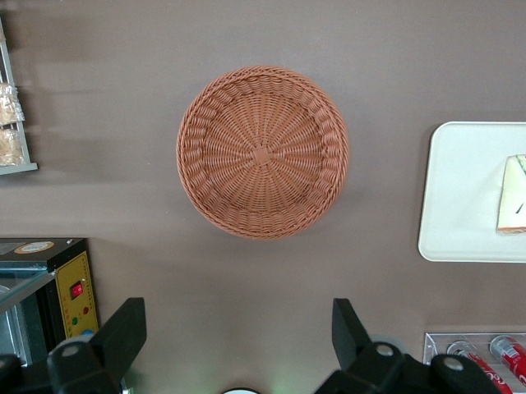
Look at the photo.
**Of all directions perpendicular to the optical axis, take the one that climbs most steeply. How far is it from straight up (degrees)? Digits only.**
77

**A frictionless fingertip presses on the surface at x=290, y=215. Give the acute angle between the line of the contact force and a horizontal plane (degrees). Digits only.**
38

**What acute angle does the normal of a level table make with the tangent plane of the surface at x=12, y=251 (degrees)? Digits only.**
3

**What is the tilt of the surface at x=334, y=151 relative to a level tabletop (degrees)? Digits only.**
61

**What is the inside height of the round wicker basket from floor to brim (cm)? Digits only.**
5

